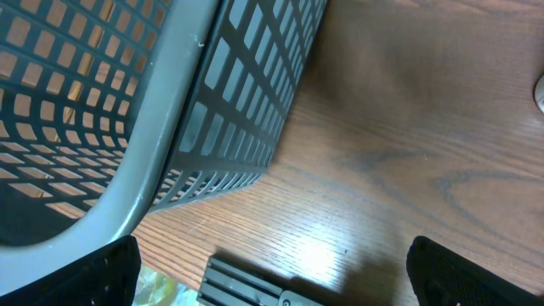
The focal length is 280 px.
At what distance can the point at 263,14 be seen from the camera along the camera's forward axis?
17.4cm

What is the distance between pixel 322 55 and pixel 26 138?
341mm

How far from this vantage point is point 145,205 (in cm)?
10.6

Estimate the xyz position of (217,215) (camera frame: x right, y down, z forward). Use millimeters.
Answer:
(-76, 83, 374)

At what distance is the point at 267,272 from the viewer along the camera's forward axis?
34.8 cm

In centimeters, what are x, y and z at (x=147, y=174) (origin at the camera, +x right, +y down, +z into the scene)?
(-4.8, 0.8, 10.4)

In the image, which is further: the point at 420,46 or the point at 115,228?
the point at 420,46

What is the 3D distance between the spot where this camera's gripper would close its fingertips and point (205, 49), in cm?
8.0

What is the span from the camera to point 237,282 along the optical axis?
1.112ft

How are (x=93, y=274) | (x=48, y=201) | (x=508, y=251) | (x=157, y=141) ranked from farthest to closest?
1. (x=508, y=251)
2. (x=48, y=201)
3. (x=157, y=141)
4. (x=93, y=274)

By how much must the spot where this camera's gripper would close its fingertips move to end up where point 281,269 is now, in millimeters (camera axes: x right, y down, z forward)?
(11, 111, 249)

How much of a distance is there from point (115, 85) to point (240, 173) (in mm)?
225

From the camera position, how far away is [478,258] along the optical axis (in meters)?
0.295

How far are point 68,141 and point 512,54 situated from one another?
511 mm

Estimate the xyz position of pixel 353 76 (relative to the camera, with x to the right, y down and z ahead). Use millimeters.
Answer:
(103, -100, 354)

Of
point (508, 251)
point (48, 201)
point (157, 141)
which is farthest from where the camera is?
point (508, 251)

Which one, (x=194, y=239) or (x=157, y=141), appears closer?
(x=157, y=141)

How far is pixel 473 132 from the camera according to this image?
1.027 ft

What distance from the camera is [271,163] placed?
364 mm

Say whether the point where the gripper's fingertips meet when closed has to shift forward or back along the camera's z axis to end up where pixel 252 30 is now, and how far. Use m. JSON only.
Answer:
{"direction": "forward", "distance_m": 0.074}

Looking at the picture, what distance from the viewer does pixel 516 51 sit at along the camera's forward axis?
0.314 metres

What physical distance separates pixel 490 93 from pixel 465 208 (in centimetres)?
13.5

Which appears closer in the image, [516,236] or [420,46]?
[516,236]

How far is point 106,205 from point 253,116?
138 millimetres

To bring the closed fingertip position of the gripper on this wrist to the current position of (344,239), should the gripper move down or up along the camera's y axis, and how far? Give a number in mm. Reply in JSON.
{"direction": "down", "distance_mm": 69}

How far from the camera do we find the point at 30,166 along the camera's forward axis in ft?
0.702

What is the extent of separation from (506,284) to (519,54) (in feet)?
1.208
